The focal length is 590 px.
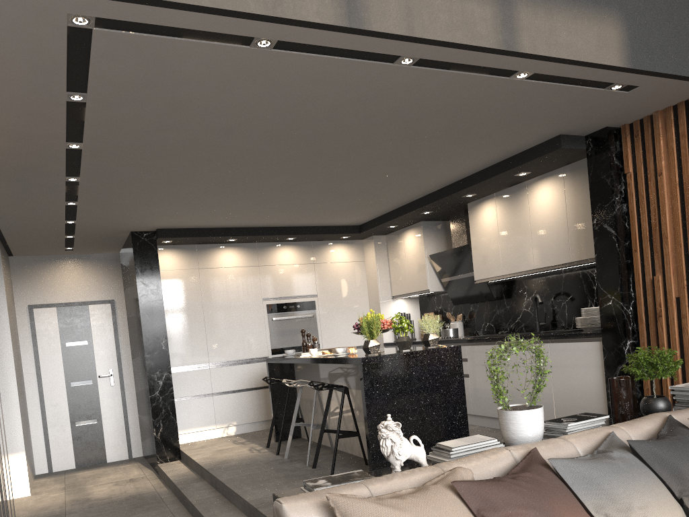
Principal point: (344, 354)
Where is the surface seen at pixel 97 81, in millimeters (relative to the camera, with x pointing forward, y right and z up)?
(2783, -1166, 1288)

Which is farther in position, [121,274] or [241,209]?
[121,274]

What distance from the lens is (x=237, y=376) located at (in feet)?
23.4

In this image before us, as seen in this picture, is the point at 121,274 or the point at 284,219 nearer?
the point at 284,219

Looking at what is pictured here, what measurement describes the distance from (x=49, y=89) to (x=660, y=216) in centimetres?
388

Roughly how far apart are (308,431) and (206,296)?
2.08 metres

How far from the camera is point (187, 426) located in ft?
22.5

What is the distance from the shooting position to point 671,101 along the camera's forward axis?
3885mm

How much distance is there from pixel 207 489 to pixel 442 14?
3.94 metres

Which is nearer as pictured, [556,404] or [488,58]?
[488,58]

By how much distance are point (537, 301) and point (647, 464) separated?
383 centimetres

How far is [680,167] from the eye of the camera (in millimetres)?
3978

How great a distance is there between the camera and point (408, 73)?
9.96 feet

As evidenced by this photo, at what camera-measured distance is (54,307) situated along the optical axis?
23.7 ft

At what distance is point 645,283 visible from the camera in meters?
4.31

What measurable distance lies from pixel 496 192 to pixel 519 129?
1576mm

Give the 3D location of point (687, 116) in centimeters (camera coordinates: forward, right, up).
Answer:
(390, 227, 158)

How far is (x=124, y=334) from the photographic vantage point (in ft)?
24.9

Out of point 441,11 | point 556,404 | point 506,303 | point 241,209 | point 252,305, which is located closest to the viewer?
point 441,11

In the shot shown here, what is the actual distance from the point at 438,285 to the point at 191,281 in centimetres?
291

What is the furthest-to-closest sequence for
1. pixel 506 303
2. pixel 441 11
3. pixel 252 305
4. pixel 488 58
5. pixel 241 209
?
pixel 252 305
pixel 506 303
pixel 241 209
pixel 488 58
pixel 441 11

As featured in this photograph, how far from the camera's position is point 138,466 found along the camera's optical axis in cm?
700

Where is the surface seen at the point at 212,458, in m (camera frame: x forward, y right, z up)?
(5.78, -1.29, -1.02)
